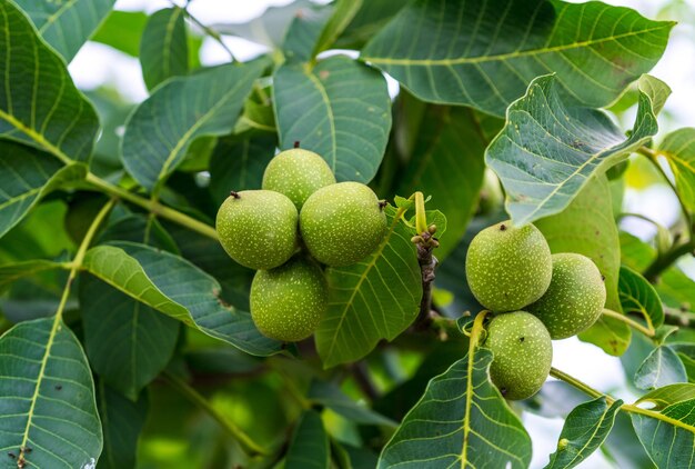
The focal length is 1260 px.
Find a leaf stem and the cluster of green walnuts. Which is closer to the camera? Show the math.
Leaf stem: at (214, 415), depth ≈ 80.2 cm
Cluster of green walnuts: at (298, 239), depth ≈ 62.3 cm
Comparison: 62.3 < 80.2
Closer: cluster of green walnuts
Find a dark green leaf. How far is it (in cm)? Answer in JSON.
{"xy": [595, 245], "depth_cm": 69.0}
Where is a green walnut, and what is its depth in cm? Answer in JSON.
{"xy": [509, 267], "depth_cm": 58.6}
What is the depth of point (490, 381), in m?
0.579
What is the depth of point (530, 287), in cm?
59.3
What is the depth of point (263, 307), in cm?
61.5
